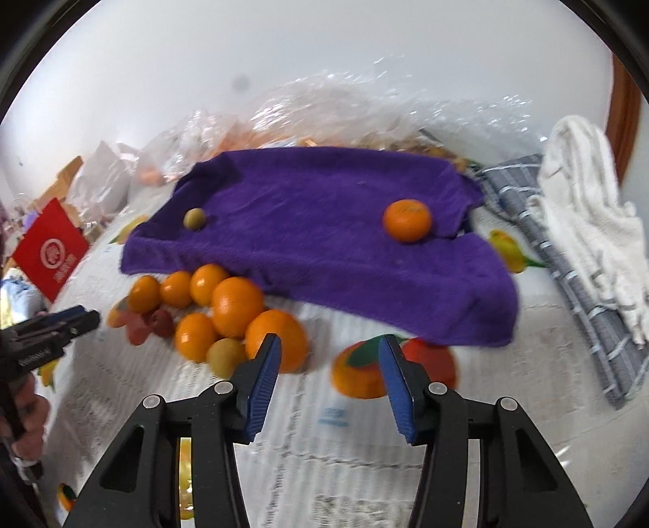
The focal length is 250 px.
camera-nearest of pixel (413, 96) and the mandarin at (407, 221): The mandarin at (407, 221).
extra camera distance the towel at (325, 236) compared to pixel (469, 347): 3 inches.
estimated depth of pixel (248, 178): 13 inches.
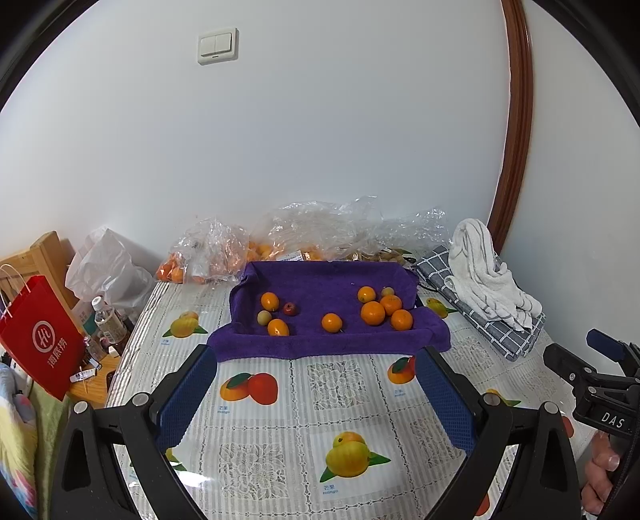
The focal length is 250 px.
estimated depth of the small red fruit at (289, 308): 16 inches.
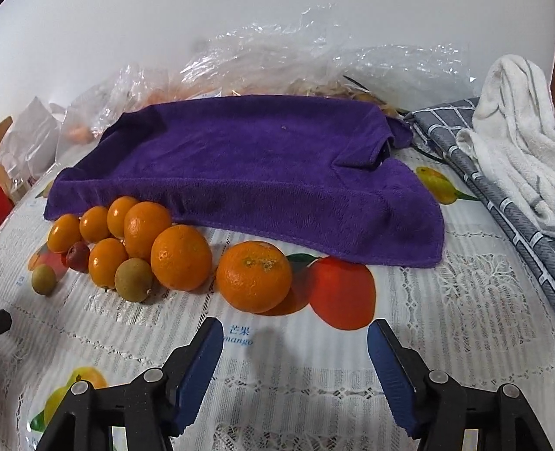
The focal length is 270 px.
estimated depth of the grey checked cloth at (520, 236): 6 inches.
